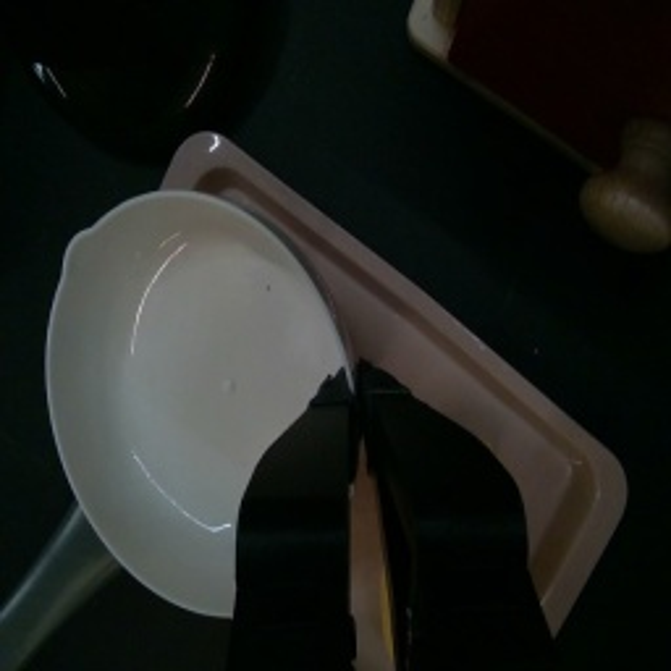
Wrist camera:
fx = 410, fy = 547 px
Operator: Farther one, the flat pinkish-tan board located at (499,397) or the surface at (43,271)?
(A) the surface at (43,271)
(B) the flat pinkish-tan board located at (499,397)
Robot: (A) the surface at (43,271)
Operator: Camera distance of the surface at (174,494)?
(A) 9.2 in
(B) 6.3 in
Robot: (B) 6.3 in
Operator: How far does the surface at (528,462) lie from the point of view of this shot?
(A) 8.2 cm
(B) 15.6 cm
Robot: (B) 15.6 cm
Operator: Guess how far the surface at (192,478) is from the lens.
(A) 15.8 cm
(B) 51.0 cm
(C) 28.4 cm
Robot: (A) 15.8 cm
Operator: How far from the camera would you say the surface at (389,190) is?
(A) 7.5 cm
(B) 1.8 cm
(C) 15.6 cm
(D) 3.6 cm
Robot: (C) 15.6 cm
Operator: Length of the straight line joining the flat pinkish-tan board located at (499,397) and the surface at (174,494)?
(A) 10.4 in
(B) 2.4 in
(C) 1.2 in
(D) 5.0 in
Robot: (D) 5.0 in
